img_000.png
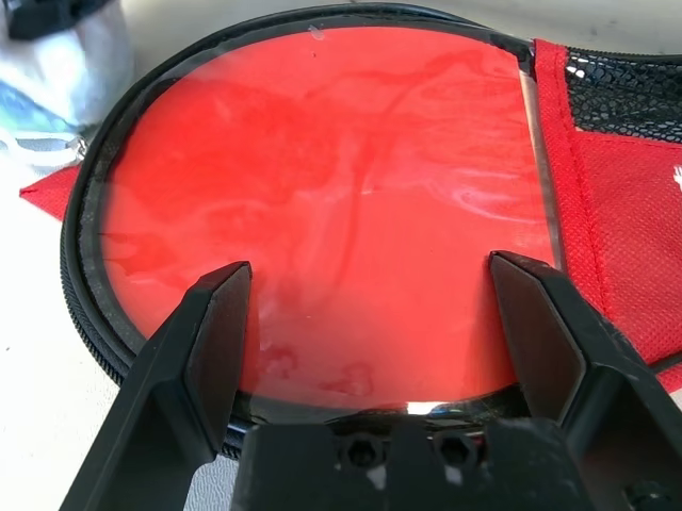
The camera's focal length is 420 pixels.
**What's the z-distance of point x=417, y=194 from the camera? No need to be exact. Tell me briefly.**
Somewhere near 0.14 meters.

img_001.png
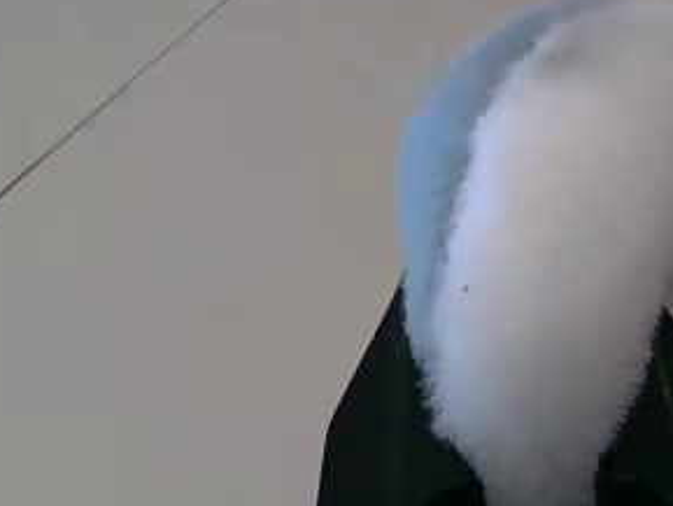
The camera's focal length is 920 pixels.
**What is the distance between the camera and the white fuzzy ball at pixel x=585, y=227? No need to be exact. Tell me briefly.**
About 0.09 meters.

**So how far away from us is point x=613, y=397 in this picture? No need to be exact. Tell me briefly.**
Point x=613, y=397 sits about 0.09 meters away.

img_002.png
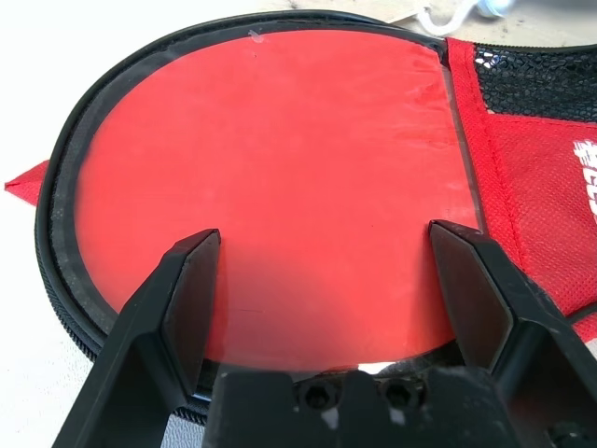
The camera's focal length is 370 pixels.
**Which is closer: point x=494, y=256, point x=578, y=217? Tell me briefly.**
Point x=494, y=256 is nearer.

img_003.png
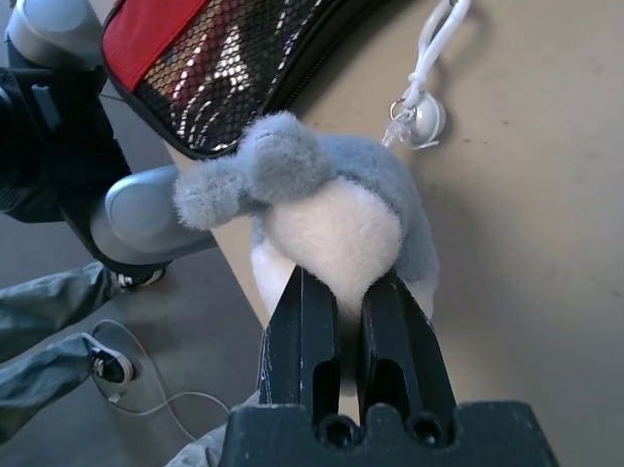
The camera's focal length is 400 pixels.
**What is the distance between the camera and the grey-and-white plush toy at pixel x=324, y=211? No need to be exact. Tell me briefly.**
Estimated at 0.09 meters.

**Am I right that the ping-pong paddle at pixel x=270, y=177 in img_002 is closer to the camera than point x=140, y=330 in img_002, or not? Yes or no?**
no

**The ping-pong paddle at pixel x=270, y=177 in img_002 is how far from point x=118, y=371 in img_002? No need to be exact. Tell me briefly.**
Around 0.09 meters.

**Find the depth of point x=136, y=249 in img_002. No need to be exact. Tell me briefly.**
It's roughly 0.13 meters from the lens.

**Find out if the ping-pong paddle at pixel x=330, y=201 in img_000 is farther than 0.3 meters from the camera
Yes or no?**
no

